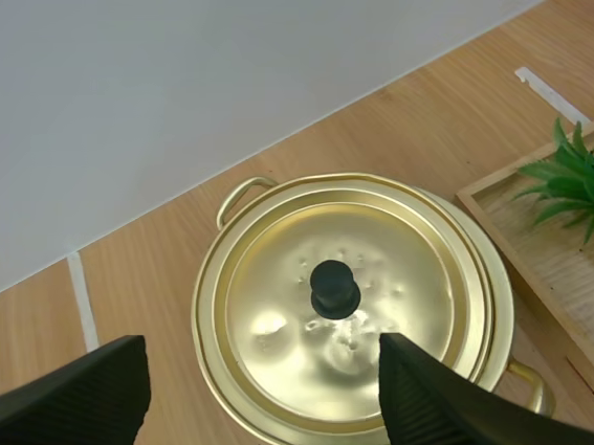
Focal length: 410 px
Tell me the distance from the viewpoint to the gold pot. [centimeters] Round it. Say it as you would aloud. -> twenty-three centimetres
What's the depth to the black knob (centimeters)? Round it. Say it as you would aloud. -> twenty-one centimetres
